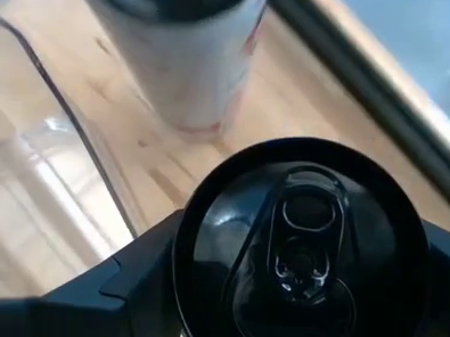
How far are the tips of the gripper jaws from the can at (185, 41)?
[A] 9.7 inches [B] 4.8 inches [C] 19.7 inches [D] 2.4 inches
D
